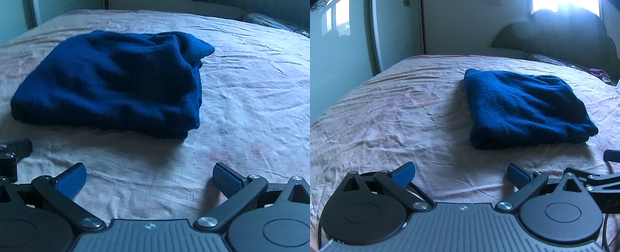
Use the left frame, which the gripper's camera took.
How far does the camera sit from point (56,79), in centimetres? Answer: Approx. 19.9 cm
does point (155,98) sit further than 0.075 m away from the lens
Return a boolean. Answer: True
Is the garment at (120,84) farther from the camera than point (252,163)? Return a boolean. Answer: True
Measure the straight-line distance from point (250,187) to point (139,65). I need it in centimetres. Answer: Approx. 16.3 cm
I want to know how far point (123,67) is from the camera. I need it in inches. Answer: Approx. 8.3 in
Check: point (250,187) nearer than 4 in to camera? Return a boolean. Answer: True
